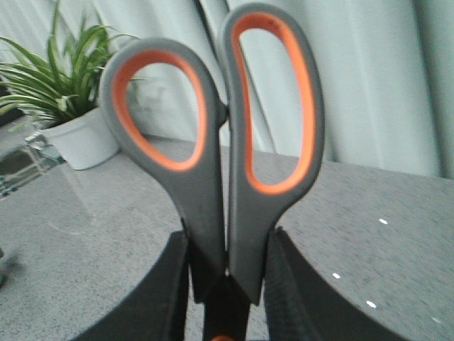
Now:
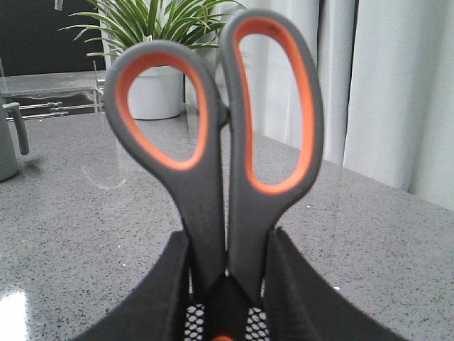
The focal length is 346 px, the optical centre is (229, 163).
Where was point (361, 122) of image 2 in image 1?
[278, 113]
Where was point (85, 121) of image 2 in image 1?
[37, 191]
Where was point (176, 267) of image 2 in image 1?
on the gripper
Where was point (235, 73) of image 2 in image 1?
moved
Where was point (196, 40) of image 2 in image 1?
hidden
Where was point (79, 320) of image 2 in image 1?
out of view
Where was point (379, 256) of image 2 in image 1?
[325, 232]
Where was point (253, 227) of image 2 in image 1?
moved
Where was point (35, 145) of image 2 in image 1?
[5, 240]
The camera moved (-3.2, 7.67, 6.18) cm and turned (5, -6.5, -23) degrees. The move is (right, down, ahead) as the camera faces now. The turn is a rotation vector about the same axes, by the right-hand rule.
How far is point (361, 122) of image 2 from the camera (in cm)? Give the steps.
In image 1: (278, 113)
Lens distortion: small
Corrected for the turn = (278, 113) rotated by (-5, 6.5, 23) degrees = (328, 173)
Disparity in y = 173 - 122 = 51 px
Pixels from centre = 173 - 163 = 10 px
Depth = (focal length · move down - pixels from centre · move ahead) / disparity = (346 · 7.67 - 10 · 6.18) / 51 = (2653.82 - 61.8) / 51 = 2592.02 / 51 = 50.8 cm
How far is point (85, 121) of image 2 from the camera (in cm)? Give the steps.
In image 1: (37, 191)
Lens distortion: small
Corrected for the turn = (37, 191) rotated by (-5, 6.5, 23) degrees = (83, 152)
Disparity in y = 152 - 121 = 31 px
Pixels from centre = 152 - 163 = -11 px
Depth = (focal length · move down - pixels from centre · move ahead) / disparity = (346 · 7.67 - (-11) · 6.18) / 31 = (2653.82 - (-67.98)) / 31 = 2721.8 / 31 = 87.8 cm
